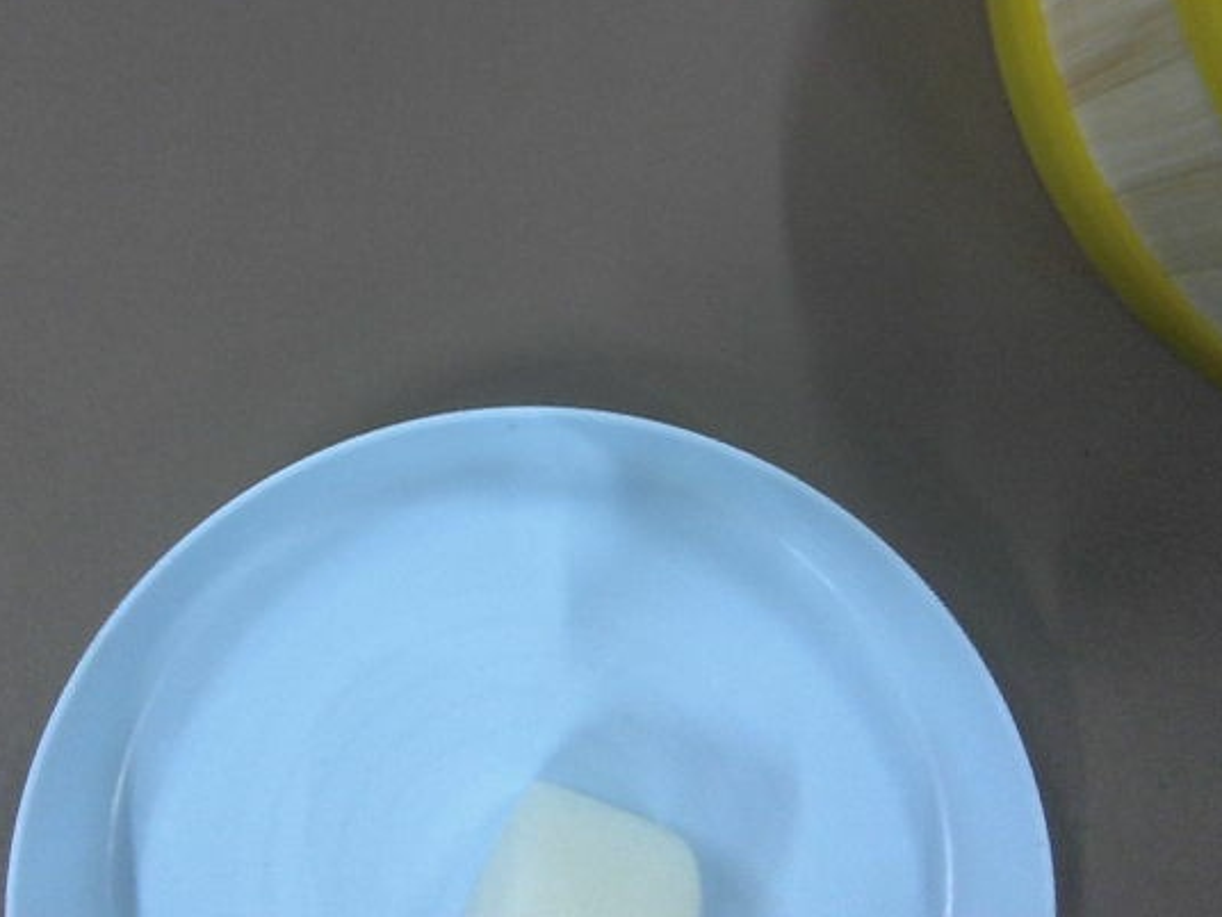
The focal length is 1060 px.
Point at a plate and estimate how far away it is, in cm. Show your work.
Pixel: (468, 607)
Edges: (80, 662), (981, 662)
Apparent span = 981 - 80 = 901 px
Actual span ≈ 15.8 cm
Distance from the camera = focal length × actual span / apparent span = 1060 × 15.8 / 901 = 18.6 cm
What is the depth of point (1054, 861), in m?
0.207
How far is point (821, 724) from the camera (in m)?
0.203
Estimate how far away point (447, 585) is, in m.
0.205
